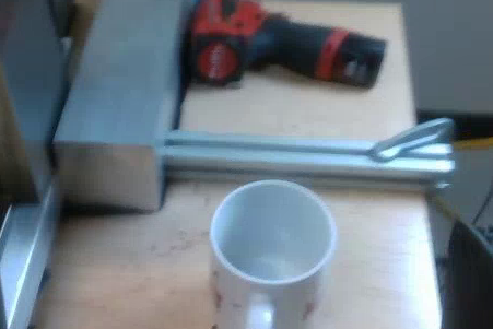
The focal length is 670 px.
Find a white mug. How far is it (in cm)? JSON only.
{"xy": [272, 250], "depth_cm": 48.9}
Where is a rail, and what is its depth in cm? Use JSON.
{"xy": [308, 154], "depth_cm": 56.9}
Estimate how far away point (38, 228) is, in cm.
48.4
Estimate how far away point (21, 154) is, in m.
0.465
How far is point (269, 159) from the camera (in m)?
0.560
